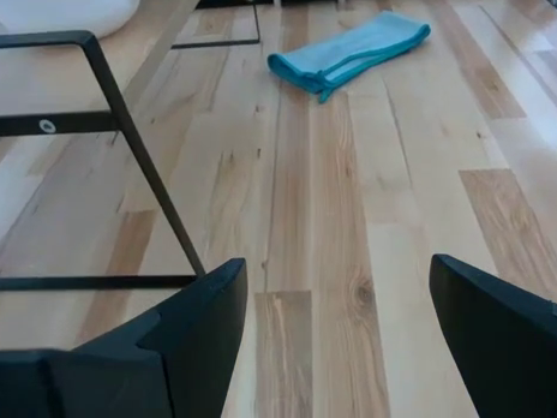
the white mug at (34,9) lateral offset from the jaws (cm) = left by 15
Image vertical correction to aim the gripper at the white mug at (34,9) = up
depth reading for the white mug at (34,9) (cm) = 20
